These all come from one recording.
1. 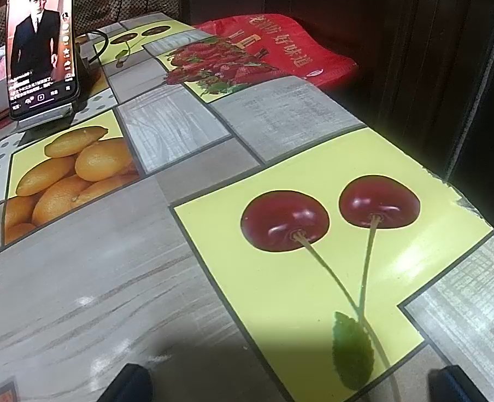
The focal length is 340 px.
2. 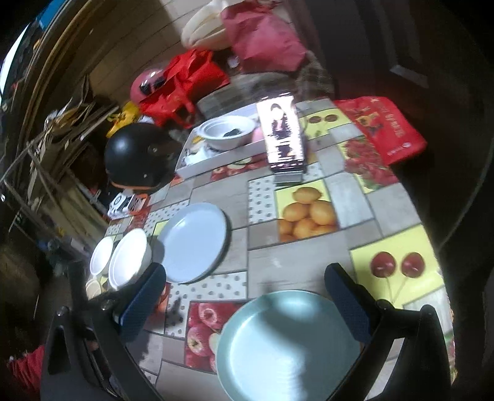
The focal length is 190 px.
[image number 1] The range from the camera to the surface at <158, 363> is 4 in.
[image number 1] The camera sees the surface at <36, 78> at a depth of 10 in.
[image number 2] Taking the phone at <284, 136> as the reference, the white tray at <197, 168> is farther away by 6 in.
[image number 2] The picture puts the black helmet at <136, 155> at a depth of 19 in.
